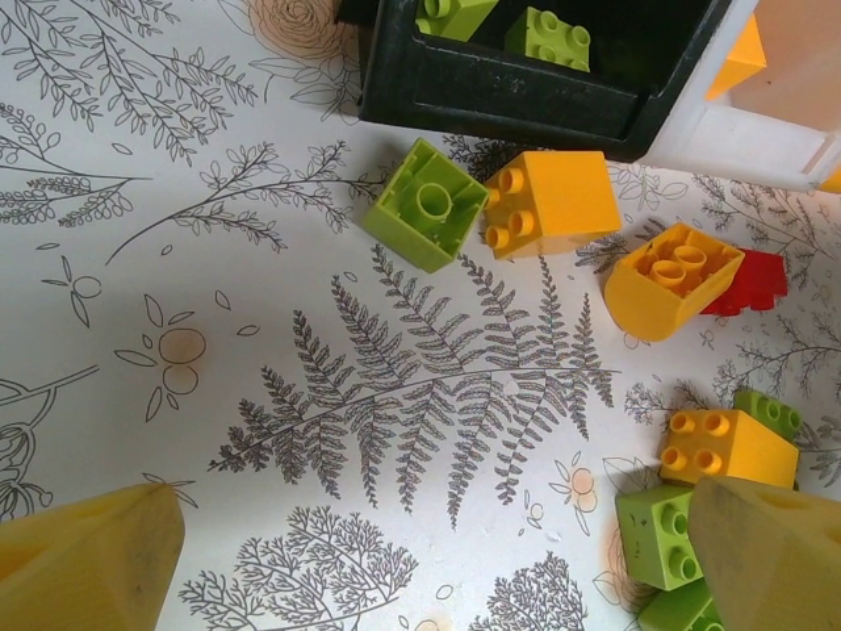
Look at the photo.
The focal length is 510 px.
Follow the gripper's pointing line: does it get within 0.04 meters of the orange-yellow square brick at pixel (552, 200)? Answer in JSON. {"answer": false}
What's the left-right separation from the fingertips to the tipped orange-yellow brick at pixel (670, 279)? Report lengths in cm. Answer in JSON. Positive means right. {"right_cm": 9.7}
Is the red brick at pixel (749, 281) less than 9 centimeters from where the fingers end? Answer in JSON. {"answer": false}
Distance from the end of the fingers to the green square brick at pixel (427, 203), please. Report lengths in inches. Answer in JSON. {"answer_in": 4.5}
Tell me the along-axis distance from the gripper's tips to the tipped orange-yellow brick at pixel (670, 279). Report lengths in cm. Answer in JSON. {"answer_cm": 12.2}
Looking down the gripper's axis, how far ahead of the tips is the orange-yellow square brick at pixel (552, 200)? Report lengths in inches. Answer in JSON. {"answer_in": 4.4}
